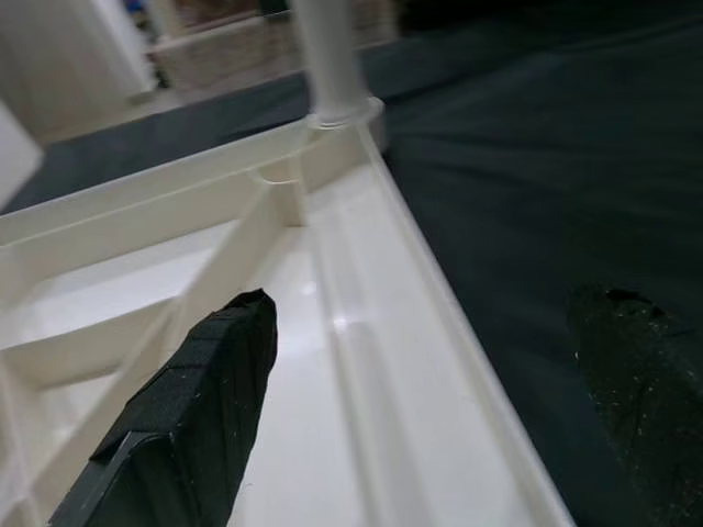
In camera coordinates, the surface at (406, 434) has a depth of 0.155 m.
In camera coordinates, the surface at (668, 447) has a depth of 0.067 m.
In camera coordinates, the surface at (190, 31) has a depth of 0.881 m.
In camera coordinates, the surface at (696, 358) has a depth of 0.068 m.
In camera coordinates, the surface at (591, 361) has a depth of 0.089 m.
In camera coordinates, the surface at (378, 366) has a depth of 0.180 m.
